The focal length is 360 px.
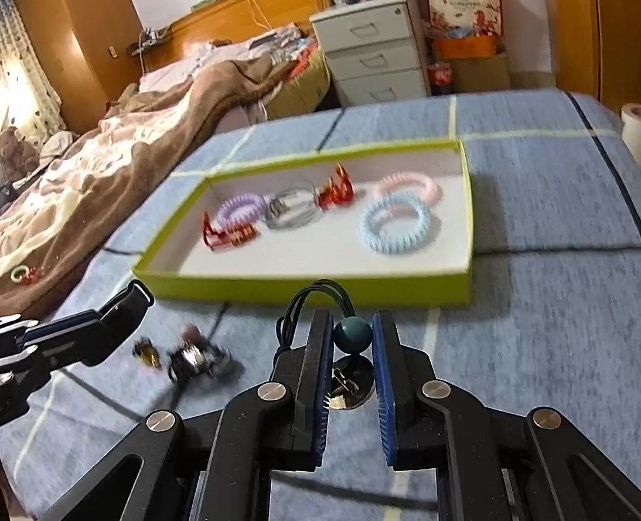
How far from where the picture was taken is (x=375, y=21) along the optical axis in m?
1.124

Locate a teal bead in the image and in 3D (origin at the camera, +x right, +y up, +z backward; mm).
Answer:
[352,334], at (11, -25, -120)

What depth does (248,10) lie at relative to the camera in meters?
1.585

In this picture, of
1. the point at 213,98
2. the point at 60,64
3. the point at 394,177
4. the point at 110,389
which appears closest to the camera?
the point at 110,389

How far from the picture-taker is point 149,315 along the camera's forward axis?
0.297 metres

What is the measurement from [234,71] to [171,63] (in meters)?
1.270

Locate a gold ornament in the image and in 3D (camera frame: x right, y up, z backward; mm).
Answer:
(147, 352), at (-136, -74, -254)

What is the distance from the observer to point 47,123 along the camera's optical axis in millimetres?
2018

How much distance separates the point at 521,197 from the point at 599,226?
0.227 feet

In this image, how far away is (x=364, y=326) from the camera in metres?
0.123

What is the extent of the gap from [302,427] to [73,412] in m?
0.276

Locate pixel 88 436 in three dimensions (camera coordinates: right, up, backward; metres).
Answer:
(-0.179, -0.137, -0.210)

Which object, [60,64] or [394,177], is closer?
[394,177]

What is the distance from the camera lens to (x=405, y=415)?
7.4 cm

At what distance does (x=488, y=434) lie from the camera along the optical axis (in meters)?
0.063

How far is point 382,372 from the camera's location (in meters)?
0.088

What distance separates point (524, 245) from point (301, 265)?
16.3 cm

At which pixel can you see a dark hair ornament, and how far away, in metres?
(196,358), 0.222 metres

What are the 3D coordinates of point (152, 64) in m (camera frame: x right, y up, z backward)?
(-1.190, 1.307, -2.025)

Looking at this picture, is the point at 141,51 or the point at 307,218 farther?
the point at 141,51

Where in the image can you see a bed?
(118,164)

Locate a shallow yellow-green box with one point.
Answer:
(292, 289)
